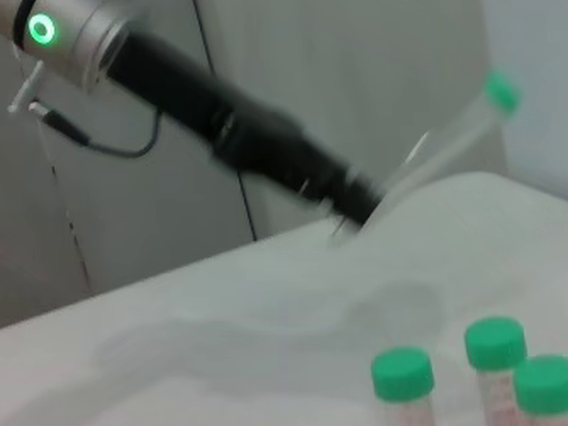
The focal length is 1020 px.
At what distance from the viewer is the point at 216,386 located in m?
0.65

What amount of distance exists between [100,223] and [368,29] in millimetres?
1081

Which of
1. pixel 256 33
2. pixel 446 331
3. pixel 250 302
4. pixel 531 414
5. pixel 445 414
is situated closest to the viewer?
pixel 531 414

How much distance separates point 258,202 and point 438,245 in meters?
1.49

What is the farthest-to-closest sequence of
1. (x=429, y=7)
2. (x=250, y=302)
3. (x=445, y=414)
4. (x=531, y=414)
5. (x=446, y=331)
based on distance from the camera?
(x=429, y=7) > (x=250, y=302) > (x=446, y=331) > (x=445, y=414) > (x=531, y=414)

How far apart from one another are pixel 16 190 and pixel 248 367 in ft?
5.50

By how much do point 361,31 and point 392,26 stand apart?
99mm

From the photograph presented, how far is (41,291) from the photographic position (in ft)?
7.63

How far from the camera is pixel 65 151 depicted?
222.5cm

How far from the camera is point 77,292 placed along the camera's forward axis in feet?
7.66

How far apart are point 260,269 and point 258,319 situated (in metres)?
0.09

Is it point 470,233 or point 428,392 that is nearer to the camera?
point 428,392

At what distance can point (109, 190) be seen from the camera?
2.27 m

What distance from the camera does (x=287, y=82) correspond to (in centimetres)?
177.8

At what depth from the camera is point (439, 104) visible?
1.25 meters

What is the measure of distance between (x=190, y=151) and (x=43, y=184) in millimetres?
322

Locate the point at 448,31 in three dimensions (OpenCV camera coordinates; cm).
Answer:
(19.1, -21.1, 118.0)

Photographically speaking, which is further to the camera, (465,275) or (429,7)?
(429,7)

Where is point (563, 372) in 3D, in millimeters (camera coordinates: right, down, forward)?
(90, 51, 329)

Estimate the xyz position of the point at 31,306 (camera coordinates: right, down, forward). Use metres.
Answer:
(-0.560, 0.206, 2.332)

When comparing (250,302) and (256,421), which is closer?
(256,421)

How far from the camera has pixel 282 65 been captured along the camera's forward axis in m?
1.77

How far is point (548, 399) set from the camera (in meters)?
0.33
